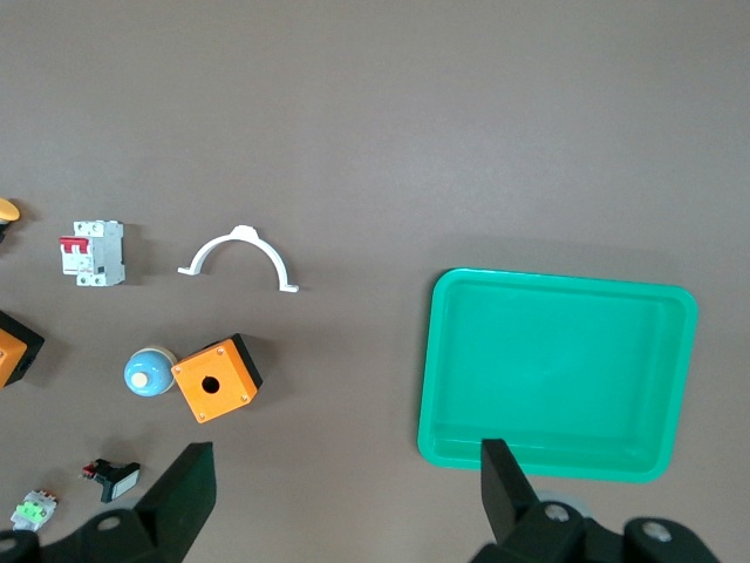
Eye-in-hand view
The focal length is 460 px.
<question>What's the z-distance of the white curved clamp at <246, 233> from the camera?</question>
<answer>568 mm.</answer>
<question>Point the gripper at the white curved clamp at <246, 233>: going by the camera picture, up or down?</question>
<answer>Up.</answer>
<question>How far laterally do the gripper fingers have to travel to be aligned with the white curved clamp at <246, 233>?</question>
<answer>Left by 149 mm.</answer>
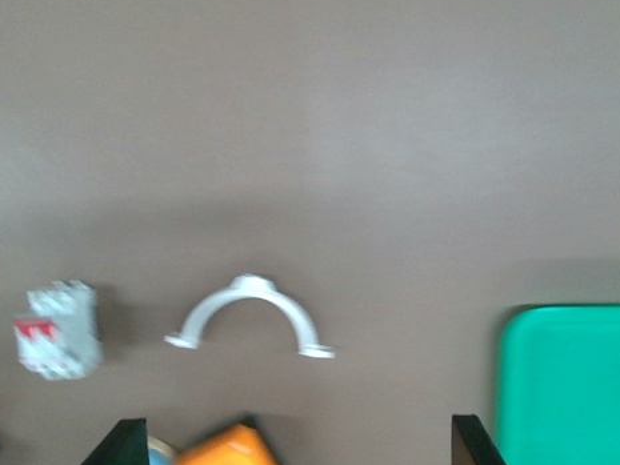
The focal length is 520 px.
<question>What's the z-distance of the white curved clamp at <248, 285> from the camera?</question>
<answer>495 mm.</answer>
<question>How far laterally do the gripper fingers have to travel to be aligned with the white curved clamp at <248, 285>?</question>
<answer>Left by 68 mm.</answer>
